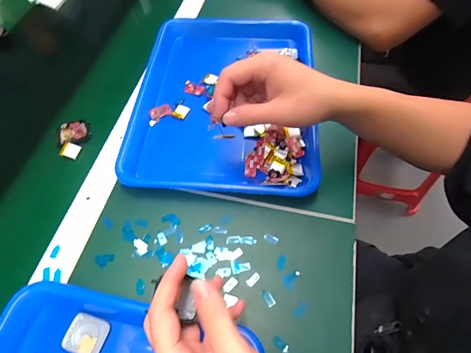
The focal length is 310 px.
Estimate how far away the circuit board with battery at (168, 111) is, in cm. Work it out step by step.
Endpoints: (149, 121), (190, 108)
Physical span ~ 6.2 cm
Span in the image = sqrt((190 - 149)**2 + (121 - 108)**2) = 43 px
Depth = focal length * physical span / span in the image = 310 * 6.2 / 43 = 44.7 cm
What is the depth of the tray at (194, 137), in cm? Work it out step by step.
Endpoints: (115, 163), (321, 163)
Physical span ~ 30.0 cm
Span in the image = 321 - 115 = 206 px
Depth = focal length * physical span / span in the image = 310 * 30.0 / 206 = 45.1 cm
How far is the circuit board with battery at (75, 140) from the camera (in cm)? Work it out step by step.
Endpoints: (74, 121), (74, 160)
Physical span ~ 5.6 cm
Span in the image = 160 - 121 = 39 px
Depth = focal length * physical span / span in the image = 310 * 5.6 / 39 = 44.5 cm
